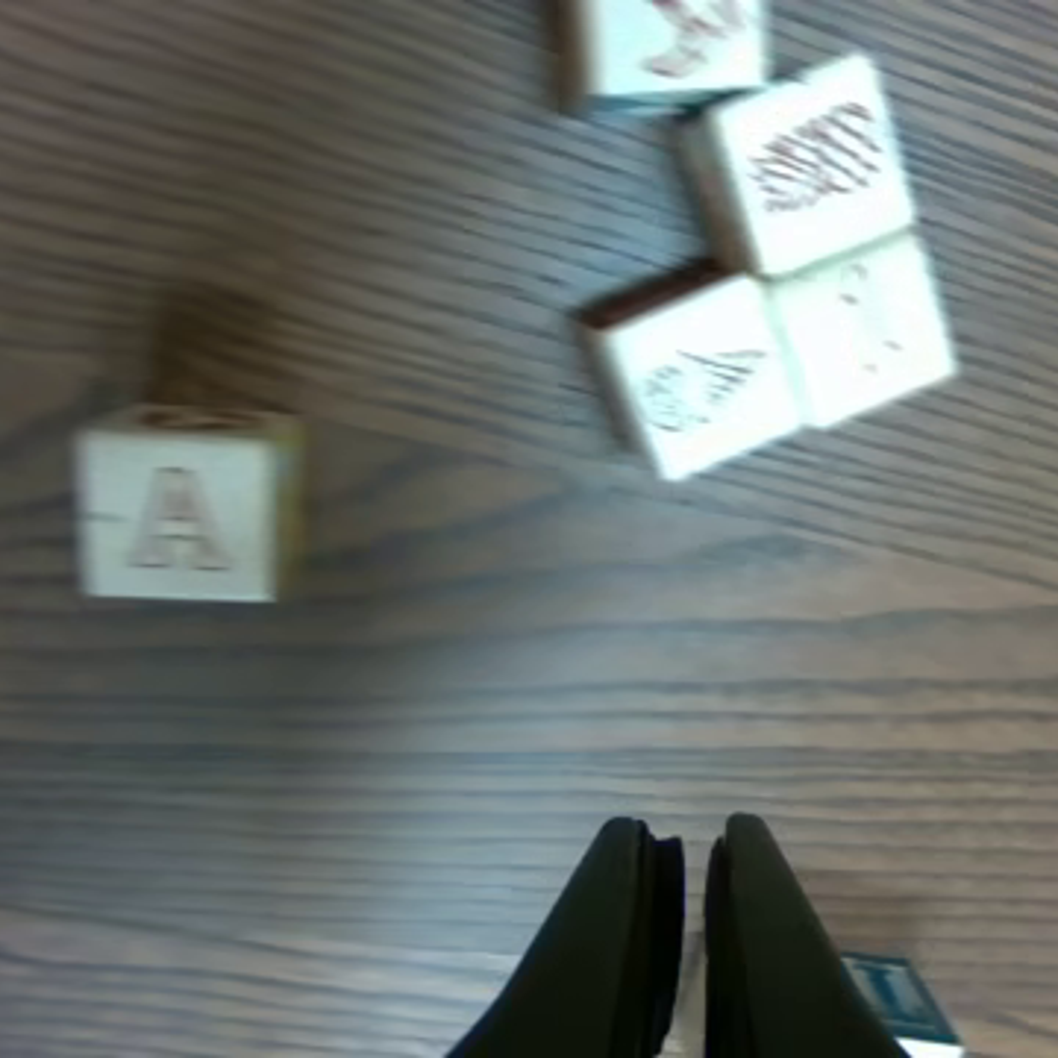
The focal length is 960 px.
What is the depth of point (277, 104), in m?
0.17
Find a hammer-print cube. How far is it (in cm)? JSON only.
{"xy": [792, 148], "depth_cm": 16.4}
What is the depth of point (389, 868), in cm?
22.2
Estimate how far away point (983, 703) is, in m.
0.24
